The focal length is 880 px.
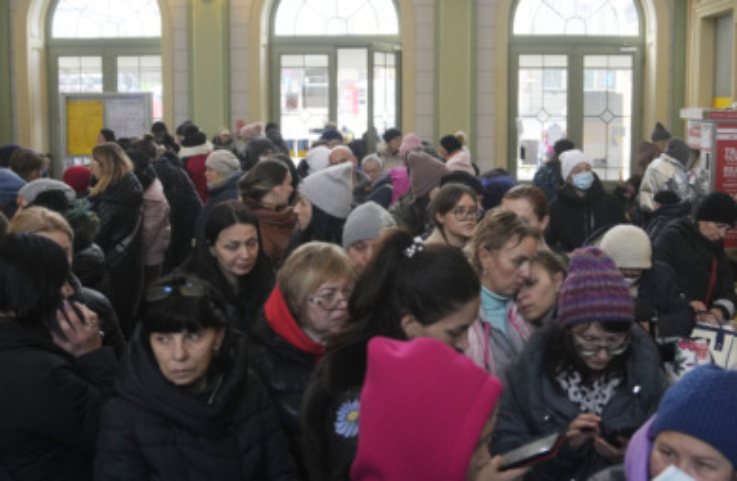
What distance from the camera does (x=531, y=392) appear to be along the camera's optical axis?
2346 millimetres

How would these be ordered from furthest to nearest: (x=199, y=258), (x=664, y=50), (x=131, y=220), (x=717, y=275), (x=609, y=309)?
(x=664, y=50)
(x=131, y=220)
(x=717, y=275)
(x=199, y=258)
(x=609, y=309)

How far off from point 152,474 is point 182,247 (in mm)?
4487

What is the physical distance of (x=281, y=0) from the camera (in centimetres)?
1200

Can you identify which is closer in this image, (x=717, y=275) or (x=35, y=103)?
(x=717, y=275)

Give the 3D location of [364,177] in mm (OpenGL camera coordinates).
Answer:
(-31, 550, -7599)

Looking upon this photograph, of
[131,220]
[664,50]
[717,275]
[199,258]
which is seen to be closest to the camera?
[199,258]

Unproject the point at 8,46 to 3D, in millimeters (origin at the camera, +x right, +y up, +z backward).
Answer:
(-4918, 2660, -12074)

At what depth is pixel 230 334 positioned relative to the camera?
2.25 meters

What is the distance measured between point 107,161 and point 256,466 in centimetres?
356

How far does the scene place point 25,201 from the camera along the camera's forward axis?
441 centimetres

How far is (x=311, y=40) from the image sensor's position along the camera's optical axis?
39.4ft

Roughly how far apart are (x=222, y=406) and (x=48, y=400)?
486 millimetres

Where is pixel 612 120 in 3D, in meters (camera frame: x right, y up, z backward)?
(3.35, 1.65, -11.92)

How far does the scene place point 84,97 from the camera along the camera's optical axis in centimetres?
1039

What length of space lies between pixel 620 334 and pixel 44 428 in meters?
1.50

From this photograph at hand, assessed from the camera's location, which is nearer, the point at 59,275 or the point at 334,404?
the point at 334,404

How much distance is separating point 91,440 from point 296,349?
58 centimetres

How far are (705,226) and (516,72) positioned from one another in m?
7.82

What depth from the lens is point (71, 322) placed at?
2448 mm

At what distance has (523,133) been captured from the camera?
39.1 feet

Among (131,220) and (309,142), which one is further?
(309,142)

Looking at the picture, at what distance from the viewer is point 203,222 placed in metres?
3.45
